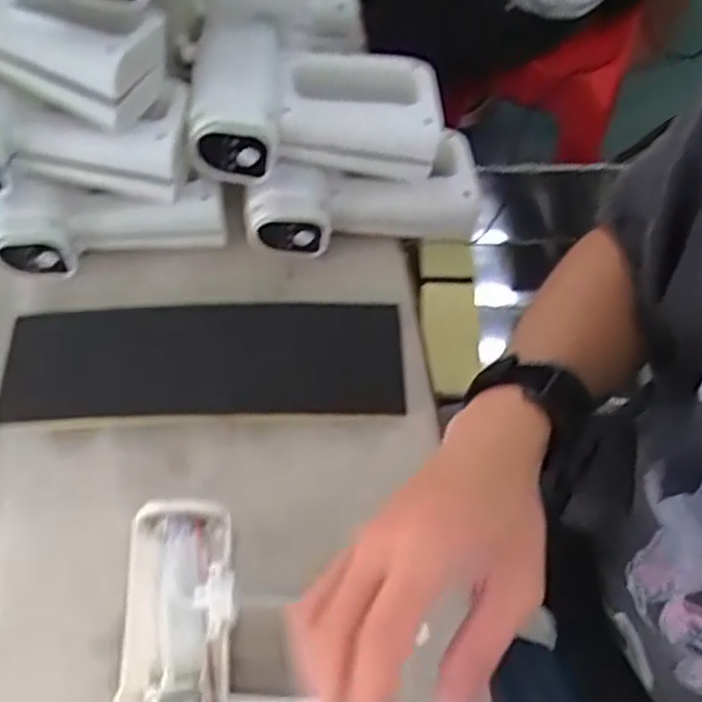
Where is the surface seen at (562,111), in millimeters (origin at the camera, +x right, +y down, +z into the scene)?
(323, -368, 1088)

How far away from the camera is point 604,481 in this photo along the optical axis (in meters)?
0.376

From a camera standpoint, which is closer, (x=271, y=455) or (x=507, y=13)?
(x=271, y=455)

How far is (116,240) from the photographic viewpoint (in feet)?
1.827

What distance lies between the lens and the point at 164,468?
49.1 cm

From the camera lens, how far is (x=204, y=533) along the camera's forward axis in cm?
45.1

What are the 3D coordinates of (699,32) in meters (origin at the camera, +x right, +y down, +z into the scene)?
(0.465, -0.426, 0.955)

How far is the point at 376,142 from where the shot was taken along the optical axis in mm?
524

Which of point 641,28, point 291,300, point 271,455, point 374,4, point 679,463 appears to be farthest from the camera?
point 641,28

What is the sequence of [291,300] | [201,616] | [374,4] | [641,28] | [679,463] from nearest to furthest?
[679,463]
[201,616]
[291,300]
[374,4]
[641,28]

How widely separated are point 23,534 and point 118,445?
8.4 cm

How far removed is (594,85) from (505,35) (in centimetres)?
17.5

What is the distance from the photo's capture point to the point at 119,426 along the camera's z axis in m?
0.498

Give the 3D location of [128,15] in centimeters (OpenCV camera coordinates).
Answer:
(-15.1, -22.7, 46.6)

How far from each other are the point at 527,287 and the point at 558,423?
104.6 centimetres

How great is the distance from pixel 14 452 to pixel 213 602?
0.616ft

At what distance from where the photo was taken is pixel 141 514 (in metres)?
0.439

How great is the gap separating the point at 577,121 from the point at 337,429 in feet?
2.695

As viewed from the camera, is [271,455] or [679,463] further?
[271,455]

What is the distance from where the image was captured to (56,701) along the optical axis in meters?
0.436

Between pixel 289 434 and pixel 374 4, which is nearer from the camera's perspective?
pixel 289 434

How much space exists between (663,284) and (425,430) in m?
0.190

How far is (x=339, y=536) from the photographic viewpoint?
0.480 meters
